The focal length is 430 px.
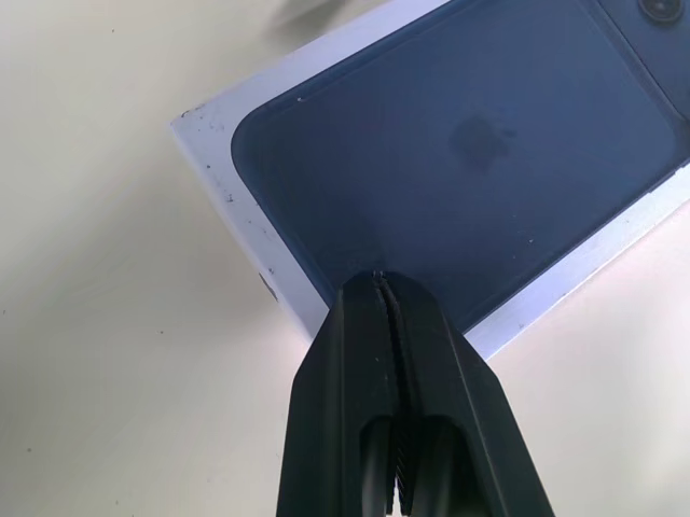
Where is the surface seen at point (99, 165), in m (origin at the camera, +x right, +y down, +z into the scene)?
(-0.065, -0.025, 0.115)

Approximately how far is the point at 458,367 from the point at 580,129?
86 millimetres

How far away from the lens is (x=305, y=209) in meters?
0.10

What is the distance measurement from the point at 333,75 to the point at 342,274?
49mm

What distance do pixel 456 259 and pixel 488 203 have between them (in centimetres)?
1.7

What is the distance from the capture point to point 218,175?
0.314 ft

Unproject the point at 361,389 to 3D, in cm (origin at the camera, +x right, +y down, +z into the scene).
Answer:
(0.3, 1.9, 6.1)

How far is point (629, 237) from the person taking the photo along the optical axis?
0.361 ft

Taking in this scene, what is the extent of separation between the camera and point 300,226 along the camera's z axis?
0.10 m

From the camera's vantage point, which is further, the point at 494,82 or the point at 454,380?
the point at 494,82

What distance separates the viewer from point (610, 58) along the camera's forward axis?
0.12 meters

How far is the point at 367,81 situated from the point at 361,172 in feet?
0.08

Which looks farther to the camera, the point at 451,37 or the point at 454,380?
the point at 451,37

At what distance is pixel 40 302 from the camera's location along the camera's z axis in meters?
0.11

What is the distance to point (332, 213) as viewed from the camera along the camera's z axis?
0.10 meters

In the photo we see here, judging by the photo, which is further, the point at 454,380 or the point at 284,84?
the point at 284,84

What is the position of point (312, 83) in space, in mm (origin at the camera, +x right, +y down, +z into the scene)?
(-6, -42, 102)

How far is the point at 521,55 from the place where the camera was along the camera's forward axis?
0.380ft

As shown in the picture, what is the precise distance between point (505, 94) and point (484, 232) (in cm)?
3.9

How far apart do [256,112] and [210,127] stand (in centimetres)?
1.1

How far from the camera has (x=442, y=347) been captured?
2.67 inches
